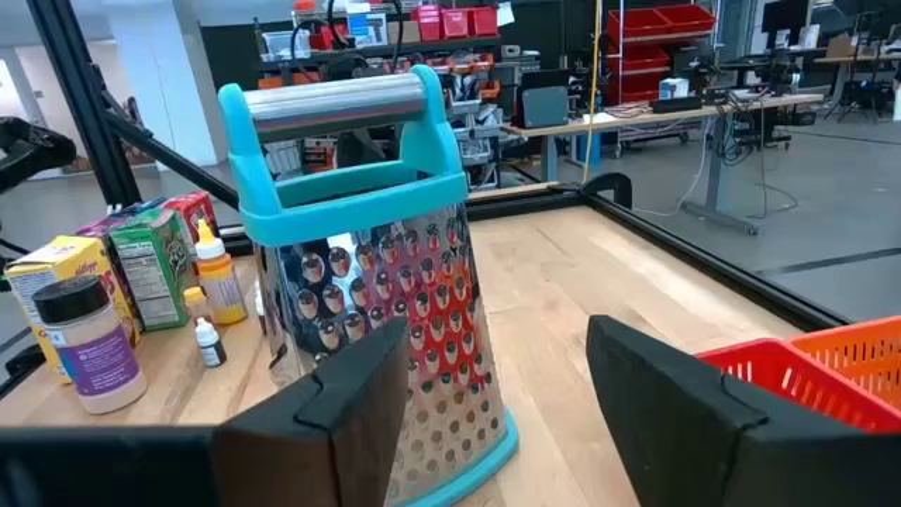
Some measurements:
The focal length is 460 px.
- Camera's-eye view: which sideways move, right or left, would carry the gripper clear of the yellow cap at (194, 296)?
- right
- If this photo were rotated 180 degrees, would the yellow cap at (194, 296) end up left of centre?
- no
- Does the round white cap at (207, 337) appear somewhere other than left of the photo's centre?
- no
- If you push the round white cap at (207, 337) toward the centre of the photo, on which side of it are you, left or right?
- left
